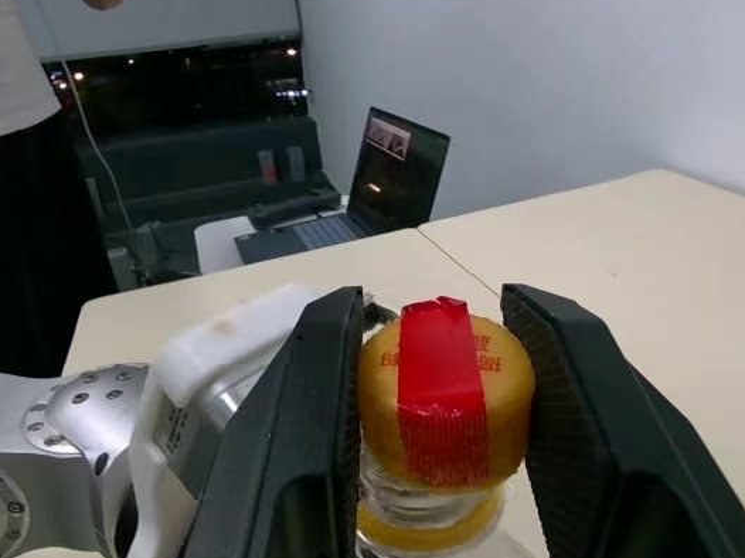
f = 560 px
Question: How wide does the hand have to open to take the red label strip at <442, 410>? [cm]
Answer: 1.1

